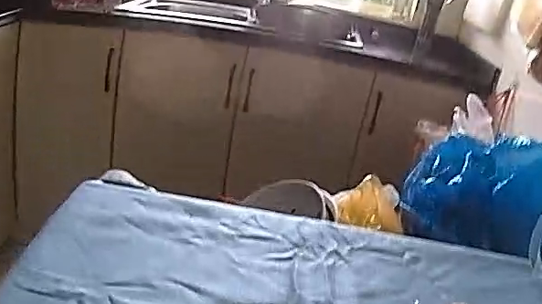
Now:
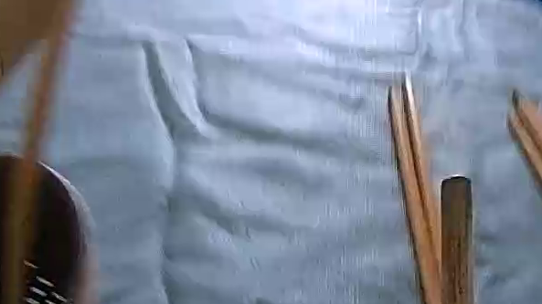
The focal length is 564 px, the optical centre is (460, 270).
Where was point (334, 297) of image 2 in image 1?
out of view
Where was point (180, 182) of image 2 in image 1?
out of view
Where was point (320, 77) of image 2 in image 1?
out of view
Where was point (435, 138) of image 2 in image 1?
out of view
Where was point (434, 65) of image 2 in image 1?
out of view
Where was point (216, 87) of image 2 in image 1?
out of view
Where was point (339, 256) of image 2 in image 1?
out of view
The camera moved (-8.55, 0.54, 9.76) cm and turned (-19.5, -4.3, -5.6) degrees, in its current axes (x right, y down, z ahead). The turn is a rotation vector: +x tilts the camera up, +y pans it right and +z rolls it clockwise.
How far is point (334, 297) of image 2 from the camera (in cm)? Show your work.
In image 1: out of view, so can't triangulate
Depth by eye ≈ 25.4 cm
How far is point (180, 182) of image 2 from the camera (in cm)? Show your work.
In image 1: out of view, so can't triangulate
Depth by eye ≈ 26.0 cm
